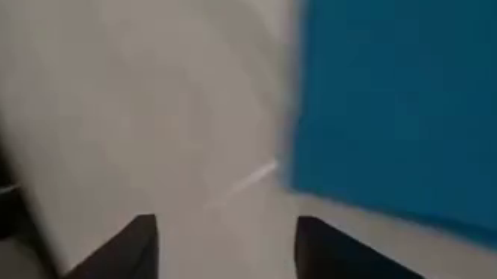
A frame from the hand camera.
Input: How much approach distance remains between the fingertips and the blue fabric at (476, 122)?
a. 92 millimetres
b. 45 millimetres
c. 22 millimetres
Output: b.
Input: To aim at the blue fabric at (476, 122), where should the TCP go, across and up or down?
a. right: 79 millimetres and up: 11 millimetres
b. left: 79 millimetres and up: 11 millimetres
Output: a.
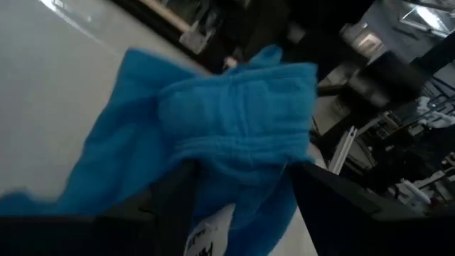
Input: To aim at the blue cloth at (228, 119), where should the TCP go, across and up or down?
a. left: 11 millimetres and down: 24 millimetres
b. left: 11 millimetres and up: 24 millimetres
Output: b.
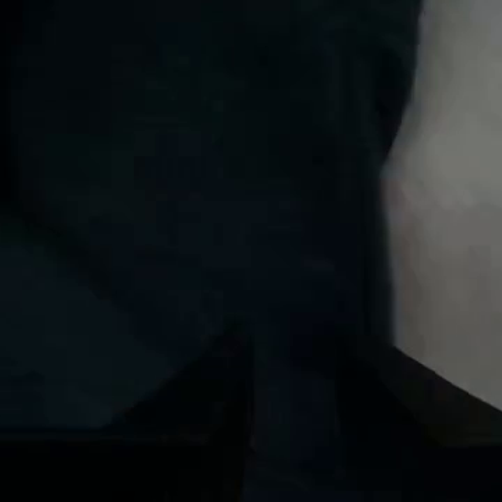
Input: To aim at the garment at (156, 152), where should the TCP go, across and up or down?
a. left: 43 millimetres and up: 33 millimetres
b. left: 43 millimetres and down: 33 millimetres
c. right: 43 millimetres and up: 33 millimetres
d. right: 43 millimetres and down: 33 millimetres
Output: a.
